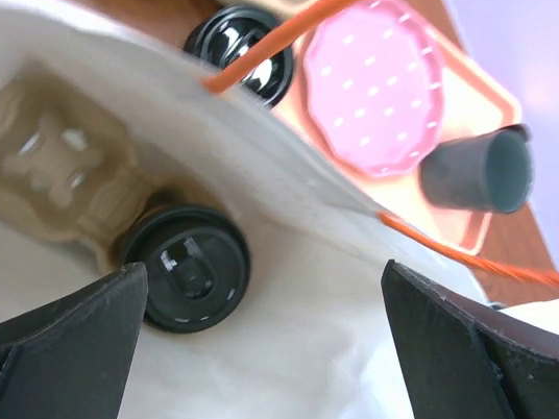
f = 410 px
[request] Planning a pinch grasp on the grey holder cup at column 480, row 173: how wide is it?
(a) 1.5 inches
(b) 3.2 inches
(c) 0.7 inches
(d) 6.8 inches
[reply] (b) 3.2 inches
[request] If I'm looking through this camera, how far away is the round black sip lid at column 192, row 250?
(a) 5.0 inches
(b) 2.4 inches
(c) 10.3 inches
[reply] (c) 10.3 inches
